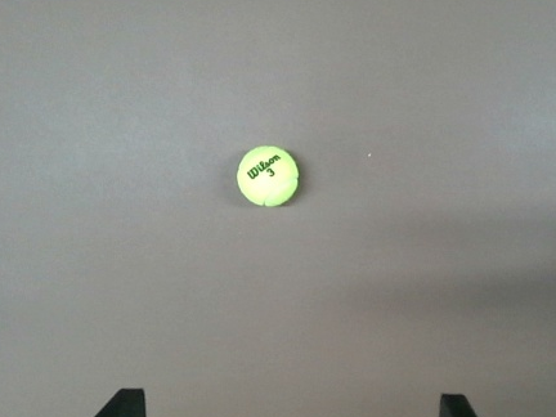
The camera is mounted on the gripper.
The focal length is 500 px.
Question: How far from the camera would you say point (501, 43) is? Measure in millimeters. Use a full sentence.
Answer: Looking through the camera, point (501, 43) is about 579 millimeters away.

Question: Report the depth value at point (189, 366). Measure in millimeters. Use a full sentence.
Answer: The z-distance from the camera to point (189, 366) is 635 millimeters.

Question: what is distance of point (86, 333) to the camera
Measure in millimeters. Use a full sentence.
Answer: The picture puts point (86, 333) at a depth of 644 millimeters.

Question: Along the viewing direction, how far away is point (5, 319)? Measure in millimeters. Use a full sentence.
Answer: In this image, the depth of point (5, 319) is roughly 651 millimeters.

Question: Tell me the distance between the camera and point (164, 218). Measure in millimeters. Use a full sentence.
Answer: Along the camera's viewing axis, point (164, 218) is 626 millimeters out.

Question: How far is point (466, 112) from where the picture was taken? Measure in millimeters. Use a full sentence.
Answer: The estimated depth of point (466, 112) from the camera is 587 millimeters.

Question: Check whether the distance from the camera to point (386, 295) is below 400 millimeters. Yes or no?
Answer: no

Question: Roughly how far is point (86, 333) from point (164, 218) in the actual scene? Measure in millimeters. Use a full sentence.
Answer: The actual distance between point (86, 333) and point (164, 218) is close to 179 millimeters.

